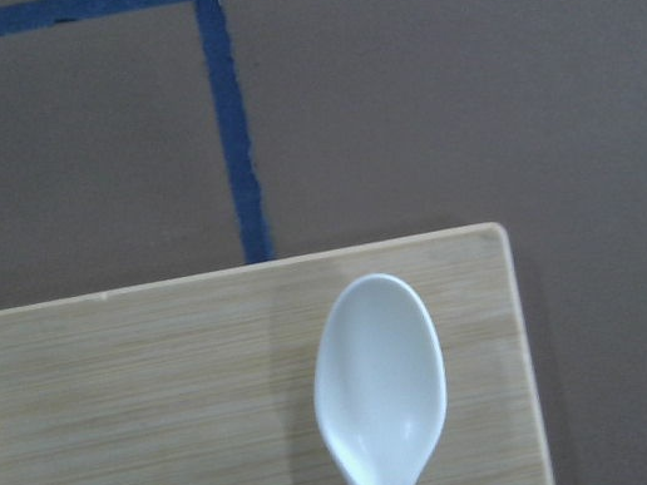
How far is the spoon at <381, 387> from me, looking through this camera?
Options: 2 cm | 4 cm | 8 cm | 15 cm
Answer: 15 cm
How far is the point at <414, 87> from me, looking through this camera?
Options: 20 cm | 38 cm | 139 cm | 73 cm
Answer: 20 cm
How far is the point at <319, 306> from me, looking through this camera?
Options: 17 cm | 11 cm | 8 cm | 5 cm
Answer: 17 cm
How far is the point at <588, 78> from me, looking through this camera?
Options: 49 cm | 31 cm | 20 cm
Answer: 20 cm
